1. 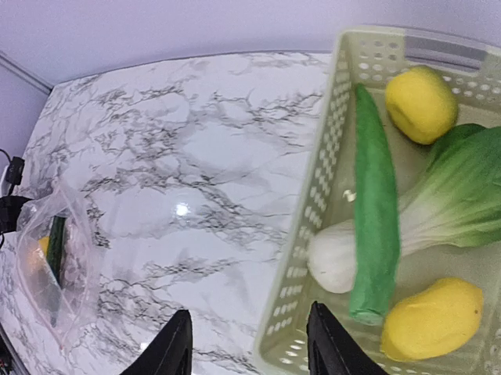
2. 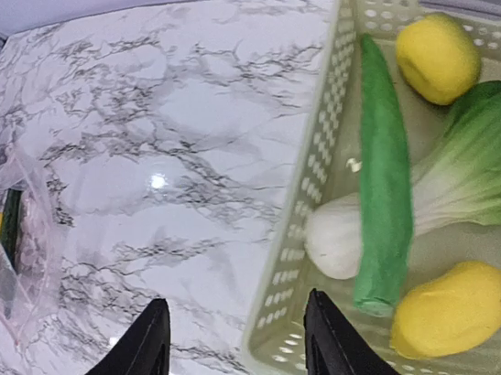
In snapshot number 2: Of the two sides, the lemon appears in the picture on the right.
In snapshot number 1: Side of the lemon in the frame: right.
